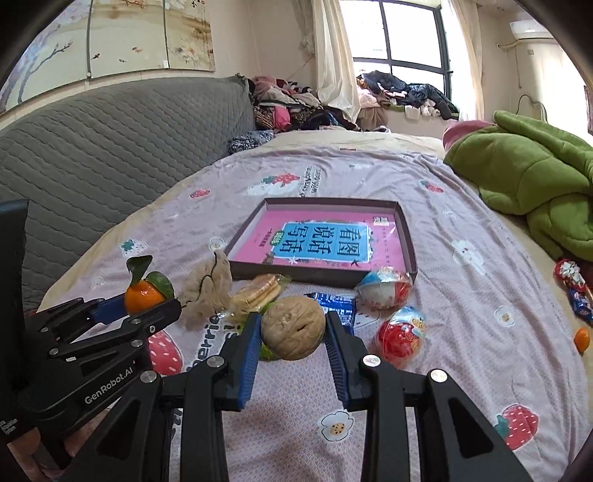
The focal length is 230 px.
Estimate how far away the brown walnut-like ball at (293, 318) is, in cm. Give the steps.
Physical size ~ 3.1 cm
Edge pixels: (293, 296), (293, 360)
Size in the image = 360 - 296 = 64 px
Distance = focal length * physical size / size in the image = 230 * 3.1 / 64 = 11.1 cm
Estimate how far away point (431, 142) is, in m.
1.092
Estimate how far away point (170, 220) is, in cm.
53.8
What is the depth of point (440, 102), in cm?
180.7
